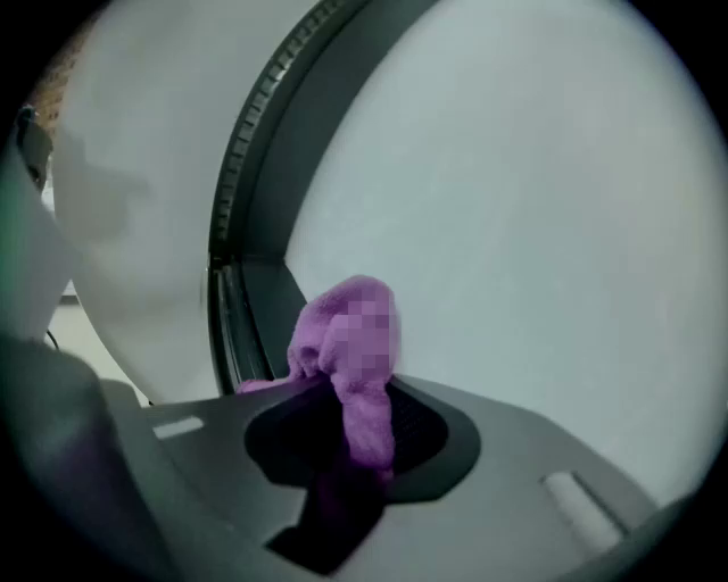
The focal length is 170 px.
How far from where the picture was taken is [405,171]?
3.48 inches

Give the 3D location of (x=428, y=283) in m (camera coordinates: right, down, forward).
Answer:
(0.032, -0.003, 0.084)

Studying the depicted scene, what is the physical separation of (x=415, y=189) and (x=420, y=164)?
1.6 centimetres

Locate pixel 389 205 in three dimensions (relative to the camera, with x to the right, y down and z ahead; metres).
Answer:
(0.015, -0.051, 0.098)

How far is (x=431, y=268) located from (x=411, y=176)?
0.06 m

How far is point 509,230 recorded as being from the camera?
57 mm

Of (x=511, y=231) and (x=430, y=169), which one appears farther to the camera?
(x=430, y=169)

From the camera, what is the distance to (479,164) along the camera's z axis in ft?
0.20

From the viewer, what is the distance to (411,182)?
0.09 m

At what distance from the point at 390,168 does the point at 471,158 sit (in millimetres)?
49

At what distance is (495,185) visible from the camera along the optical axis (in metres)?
0.06

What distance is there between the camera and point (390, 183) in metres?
0.10

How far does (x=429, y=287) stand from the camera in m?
0.08

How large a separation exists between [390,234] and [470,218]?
0.147 feet

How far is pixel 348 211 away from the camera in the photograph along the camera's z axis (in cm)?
12.3
